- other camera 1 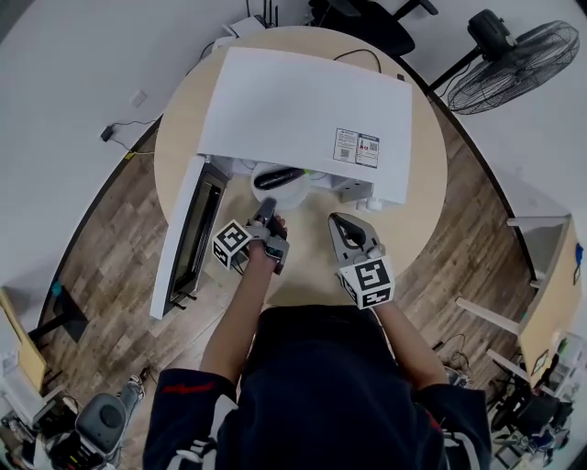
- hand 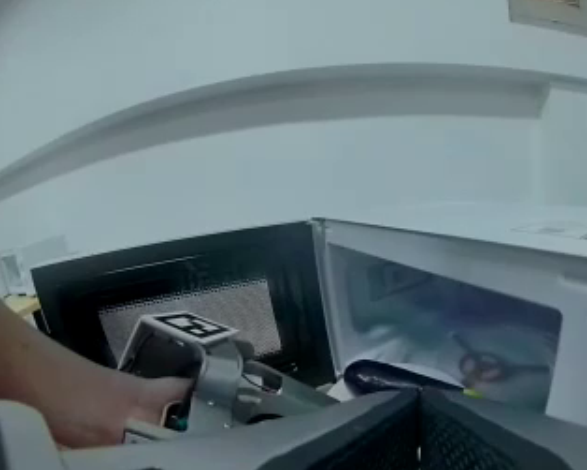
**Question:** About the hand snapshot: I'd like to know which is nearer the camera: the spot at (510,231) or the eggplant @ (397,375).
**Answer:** Going with the spot at (510,231).

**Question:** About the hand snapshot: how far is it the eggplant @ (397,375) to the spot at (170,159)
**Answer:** They're about 142.2 centimetres apart.

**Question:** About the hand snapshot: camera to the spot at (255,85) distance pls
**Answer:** Around 114.0 centimetres.

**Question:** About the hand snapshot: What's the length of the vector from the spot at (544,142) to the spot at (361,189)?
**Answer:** Best guess: 82.1 centimetres.

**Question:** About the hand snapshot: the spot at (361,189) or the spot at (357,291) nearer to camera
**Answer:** The spot at (357,291) is the nearer one.

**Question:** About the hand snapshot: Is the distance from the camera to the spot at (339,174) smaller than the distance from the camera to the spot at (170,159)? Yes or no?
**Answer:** yes

